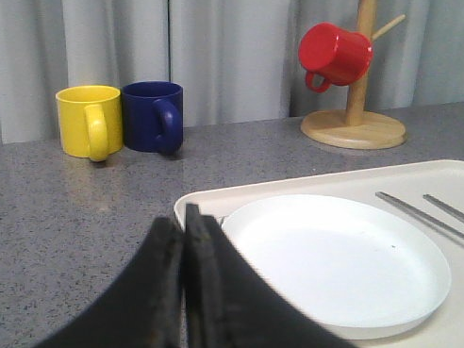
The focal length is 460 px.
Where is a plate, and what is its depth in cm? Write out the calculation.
Position in the image: (347, 261)
Edges: (252, 201), (429, 315)
Apparent size = sqrt((429 - 252)^2 + (315 - 201)^2) = 211 px
Physical size ≈ 18.2 cm
Depth = focal length * physical size / apparent size = 460 * 18.2 / 211 = 39.7 cm
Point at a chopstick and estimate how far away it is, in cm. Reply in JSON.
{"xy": [427, 219], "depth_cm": 46.9}
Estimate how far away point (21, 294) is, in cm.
37.7
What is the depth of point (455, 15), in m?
0.805
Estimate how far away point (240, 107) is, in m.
0.759
